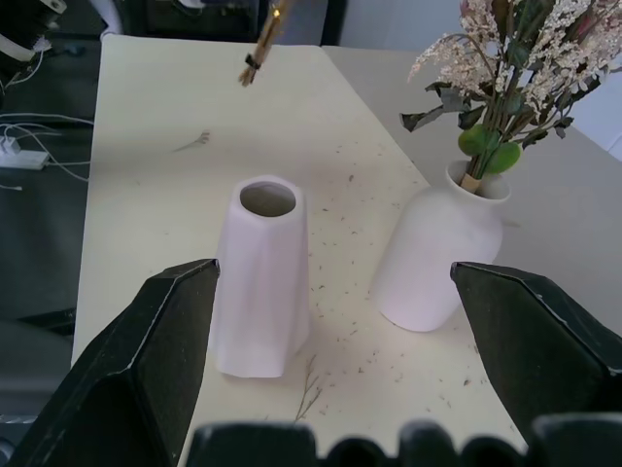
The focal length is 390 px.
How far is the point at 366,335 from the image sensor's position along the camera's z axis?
1.064ft

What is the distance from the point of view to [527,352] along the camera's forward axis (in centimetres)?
7.4

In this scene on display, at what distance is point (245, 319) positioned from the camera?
0.234 meters

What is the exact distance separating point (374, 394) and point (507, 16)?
261 millimetres

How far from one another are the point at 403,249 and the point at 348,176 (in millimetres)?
212

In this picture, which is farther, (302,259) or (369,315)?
(369,315)

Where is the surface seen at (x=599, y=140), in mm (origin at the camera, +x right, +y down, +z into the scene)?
(485, -153, 628)

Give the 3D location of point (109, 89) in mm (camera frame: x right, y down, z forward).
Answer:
(-276, -201, 536)

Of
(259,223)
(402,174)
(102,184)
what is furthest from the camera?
(402,174)

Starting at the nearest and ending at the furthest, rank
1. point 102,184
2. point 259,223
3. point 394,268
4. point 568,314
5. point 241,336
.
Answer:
point 568,314
point 259,223
point 241,336
point 394,268
point 102,184

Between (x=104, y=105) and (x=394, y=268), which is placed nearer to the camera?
(x=394, y=268)

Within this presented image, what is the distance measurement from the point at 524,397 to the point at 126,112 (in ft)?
1.792

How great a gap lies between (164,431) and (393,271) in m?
0.259

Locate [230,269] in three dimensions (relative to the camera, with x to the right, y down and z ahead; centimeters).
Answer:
(-4.2, 2.1, 21.8)

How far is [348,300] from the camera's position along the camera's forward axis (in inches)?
13.65

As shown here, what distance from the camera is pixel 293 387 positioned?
0.282 meters

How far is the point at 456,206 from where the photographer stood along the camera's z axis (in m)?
0.260

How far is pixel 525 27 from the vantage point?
0.668 ft

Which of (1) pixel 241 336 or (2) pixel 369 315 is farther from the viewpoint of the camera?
(2) pixel 369 315

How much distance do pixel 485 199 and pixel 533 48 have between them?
0.090 meters

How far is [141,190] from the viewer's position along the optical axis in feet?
1.324

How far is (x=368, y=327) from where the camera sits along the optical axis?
33.0 centimetres
